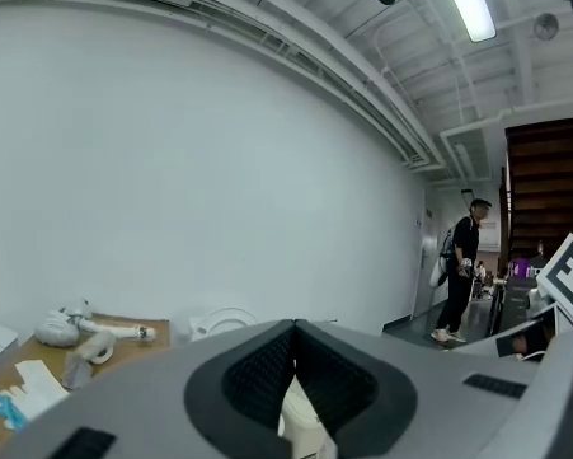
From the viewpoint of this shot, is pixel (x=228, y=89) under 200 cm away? yes
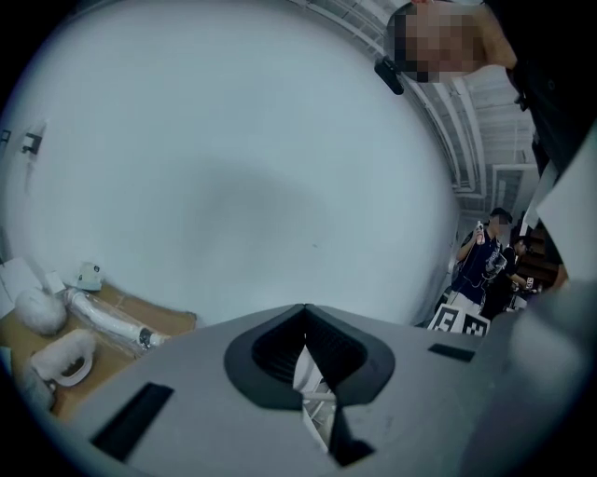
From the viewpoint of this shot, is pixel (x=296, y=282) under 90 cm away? yes
